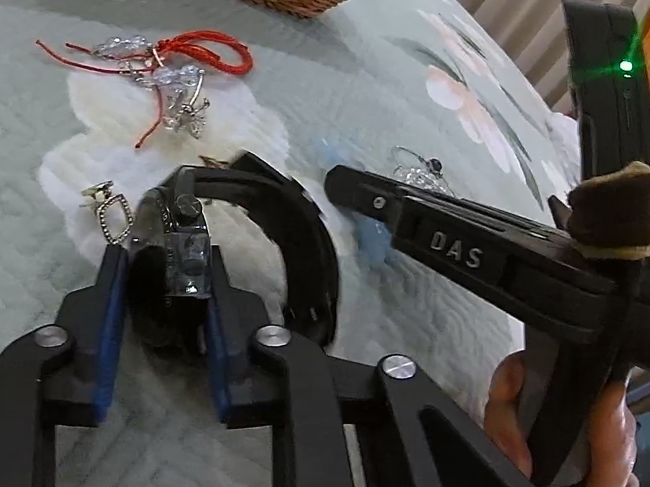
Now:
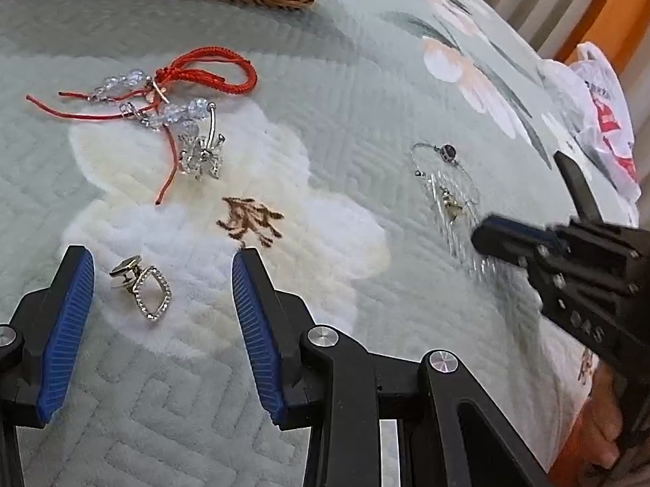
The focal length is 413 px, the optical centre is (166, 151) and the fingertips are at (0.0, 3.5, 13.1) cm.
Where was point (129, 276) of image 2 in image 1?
[98, 197]
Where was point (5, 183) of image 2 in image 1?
[1, 107]
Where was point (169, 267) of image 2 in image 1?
[137, 201]
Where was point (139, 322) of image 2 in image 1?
[100, 244]
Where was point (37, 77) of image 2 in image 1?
[47, 29]
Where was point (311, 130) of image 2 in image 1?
[295, 119]
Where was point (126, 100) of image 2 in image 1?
[125, 60]
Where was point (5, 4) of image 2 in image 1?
out of view
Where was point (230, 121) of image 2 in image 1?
[219, 96]
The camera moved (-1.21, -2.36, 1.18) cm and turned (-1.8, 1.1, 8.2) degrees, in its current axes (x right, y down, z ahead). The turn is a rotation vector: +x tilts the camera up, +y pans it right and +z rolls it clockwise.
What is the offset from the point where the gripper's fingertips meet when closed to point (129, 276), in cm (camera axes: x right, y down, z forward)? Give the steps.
Match in image 1: (98, 197)
Lens distortion: small
Corrected for the turn = (98, 197) rotated by (1.8, -1.1, -8.2) degrees = (96, 194)
Disparity in y = 194 - 276 = -82 px
Pixels from centre = 194 - 151 = 43 px
Depth = (focal length * move down - pixels from centre * move ahead) / disparity = (413 * (-2.36) - 43 * 1.18) / (-82) = (-974.68 - 50.74) / (-82) = -1025.42 / (-82) = 12.5 cm
Right of the camera ~ -1.2 cm
Down from the camera ~ 4.0 cm
Offset = (right, down, depth) - fingertips = (-1.2, 4.0, 12.5) - (0.0, 3.5, 13.1) = (-1.2, 0.5, -0.6) cm
Is that point where the fingertips would close? yes
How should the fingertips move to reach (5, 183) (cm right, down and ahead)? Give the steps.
Match in image 1: (1, 107)
Lens distortion: small
Corrected for the turn = (1, 107) rotated by (1.8, -1.1, -8.2) degrees = (-14, 118)
Disparity in y = 118 - 183 = -65 px
Pixels from centre = 118 - 151 = -33 px
Depth = (focal length * move down - pixels from centre * move ahead) / disparity = (413 * (-2.36) - (-33) * 1.18) / (-65) = (-974.68 - (-38.94)) / (-65) = -935.74 / (-65) = 14.4 cm
Right of the camera ~ -6.0 cm
Down from the camera ~ 1.2 cm
Offset = (right, down, depth) - fingertips = (-6.0, 1.2, 14.4) - (0.0, 3.5, 13.1) = (-6.0, -2.3, 1.3) cm
Is that point where the fingertips would close? no
